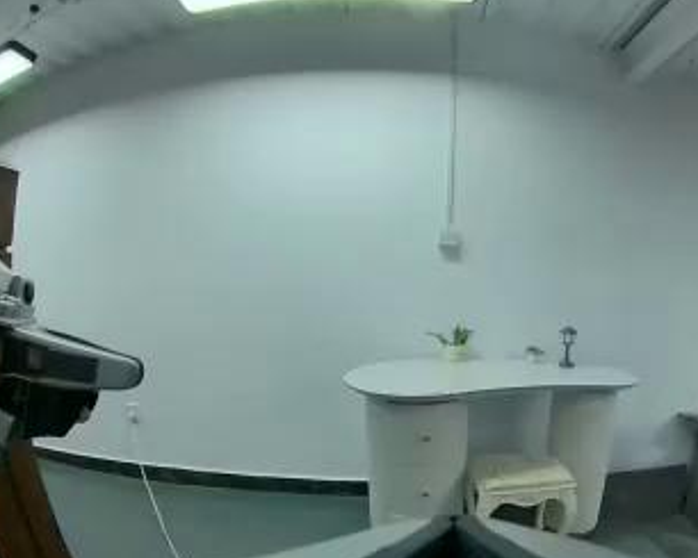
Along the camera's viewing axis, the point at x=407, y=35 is 1.77 meters out.
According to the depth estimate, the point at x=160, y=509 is 1.61 meters from the camera.
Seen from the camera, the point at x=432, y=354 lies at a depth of 1.64 meters.
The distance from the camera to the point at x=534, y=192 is 1.59 meters.
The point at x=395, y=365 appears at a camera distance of 1.46 meters.
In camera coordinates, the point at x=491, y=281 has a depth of 1.60 meters.
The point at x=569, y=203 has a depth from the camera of 1.55 meters.
